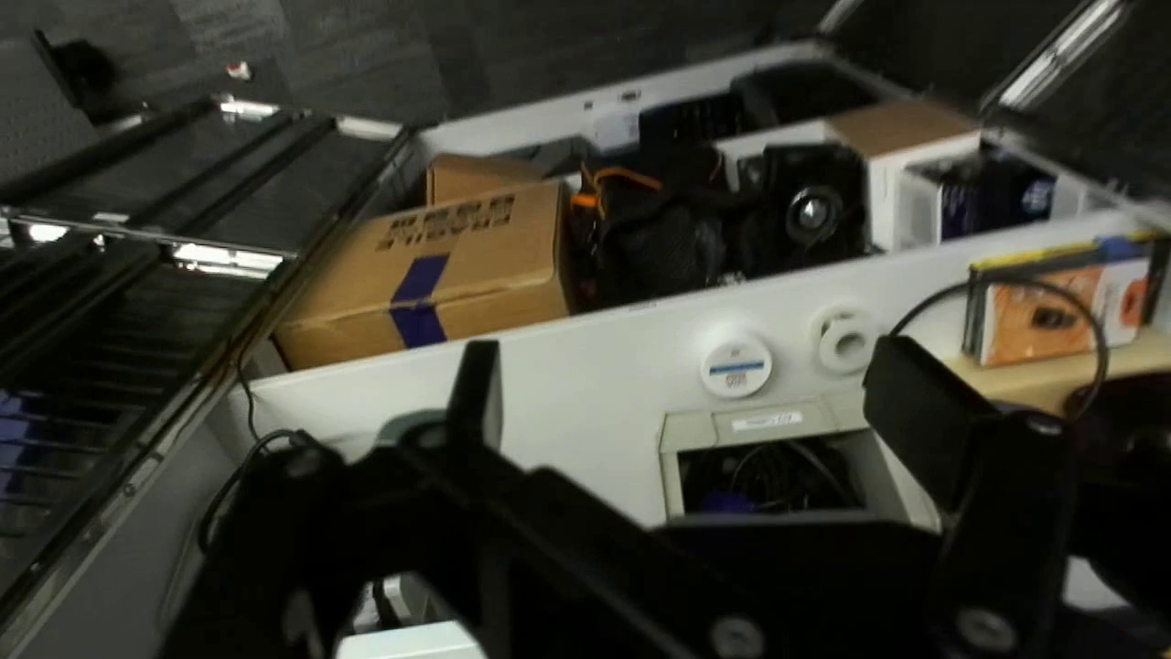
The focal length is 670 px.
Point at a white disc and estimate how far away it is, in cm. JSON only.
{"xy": [736, 364], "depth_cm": 62.9}
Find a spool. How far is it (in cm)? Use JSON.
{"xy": [832, 339], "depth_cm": 61.9}
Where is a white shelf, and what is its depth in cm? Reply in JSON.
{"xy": [586, 398], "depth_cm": 66.1}
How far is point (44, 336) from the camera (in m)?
0.637
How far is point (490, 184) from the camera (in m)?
1.092
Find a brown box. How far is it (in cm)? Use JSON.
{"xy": [494, 262], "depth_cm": 80.6}
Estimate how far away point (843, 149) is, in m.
0.832
